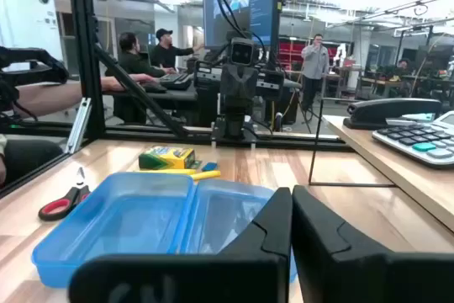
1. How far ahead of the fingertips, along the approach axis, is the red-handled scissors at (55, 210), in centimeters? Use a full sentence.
Counting only the direction the gripper points, the red-handled scissors at (55, 210) is ahead of the jaw tips by 23.3 centimeters.
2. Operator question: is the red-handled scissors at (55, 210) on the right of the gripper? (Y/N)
N
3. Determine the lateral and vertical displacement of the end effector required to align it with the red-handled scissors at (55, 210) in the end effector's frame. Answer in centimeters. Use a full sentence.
The in-plane displacement from the gripper axis to the red-handled scissors at (55, 210) amounts to 30.1 centimeters to the left and 15.4 centimeters down.
